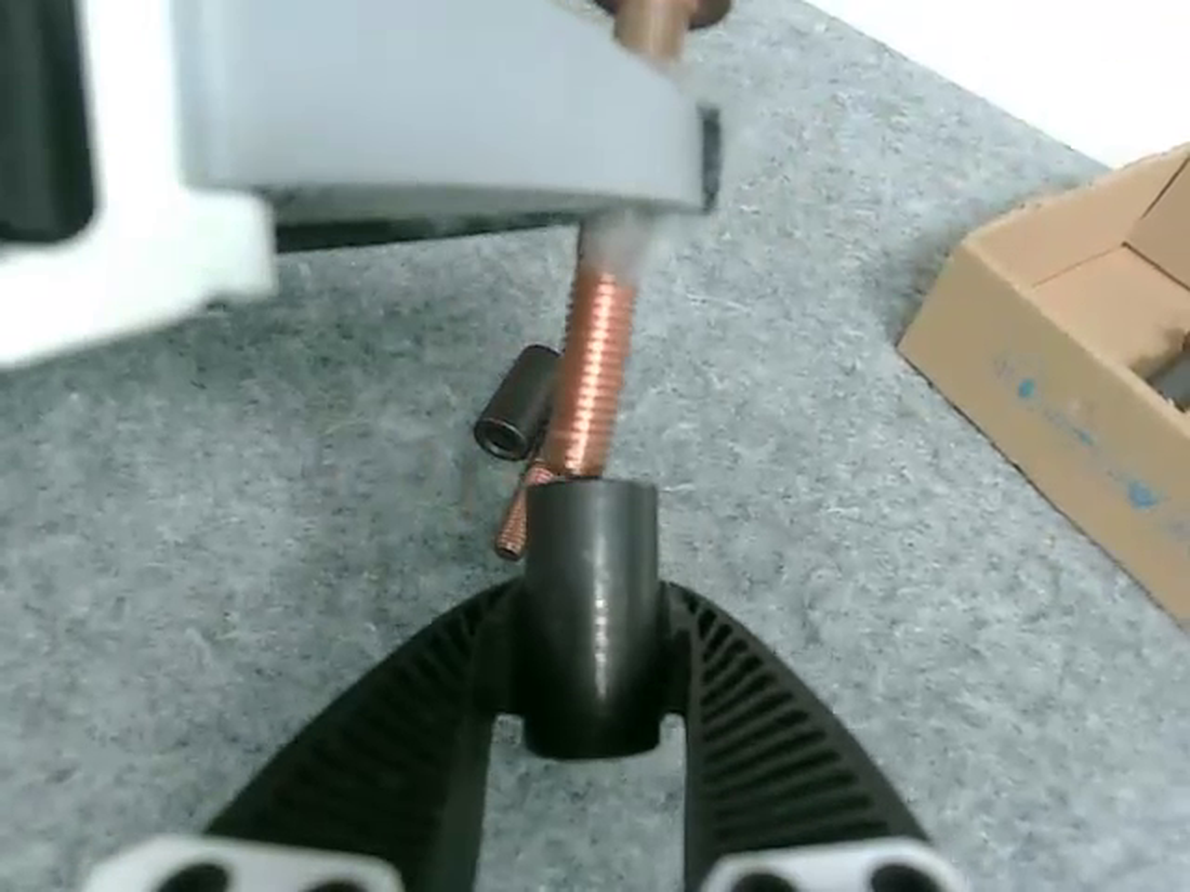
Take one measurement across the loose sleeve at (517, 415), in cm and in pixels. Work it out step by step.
Actual span ≈ 3.8 cm
Opposite edges: (496, 458), (551, 348)
Span in the image = √((551 - 496)² + (458 - 348)²) = 123 px
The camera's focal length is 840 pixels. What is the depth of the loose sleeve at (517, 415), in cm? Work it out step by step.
Depth = focal length · actual span / span in the image = 840 · 3.8 / 123 = 26.0 cm
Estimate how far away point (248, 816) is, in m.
0.076
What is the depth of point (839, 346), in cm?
29.7
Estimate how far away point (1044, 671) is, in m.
0.230
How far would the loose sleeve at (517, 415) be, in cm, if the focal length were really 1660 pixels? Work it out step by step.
Depth = focal length · actual span / span in the image = 1660 · 3.8 / 123 = 51.3 cm
